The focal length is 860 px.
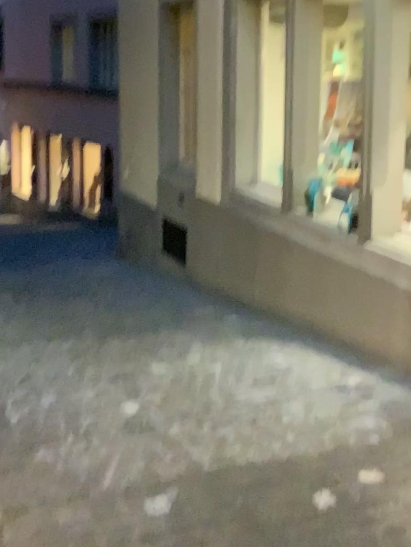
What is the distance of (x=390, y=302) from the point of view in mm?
5019

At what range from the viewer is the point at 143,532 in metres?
2.96

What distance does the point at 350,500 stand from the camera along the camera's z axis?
10.2ft

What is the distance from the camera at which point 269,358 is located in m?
5.05

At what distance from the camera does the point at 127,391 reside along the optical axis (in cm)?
451

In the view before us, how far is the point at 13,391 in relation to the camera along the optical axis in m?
4.56

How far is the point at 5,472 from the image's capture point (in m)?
3.52

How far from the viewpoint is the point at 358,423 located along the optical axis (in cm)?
390

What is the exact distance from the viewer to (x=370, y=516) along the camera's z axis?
2989 millimetres
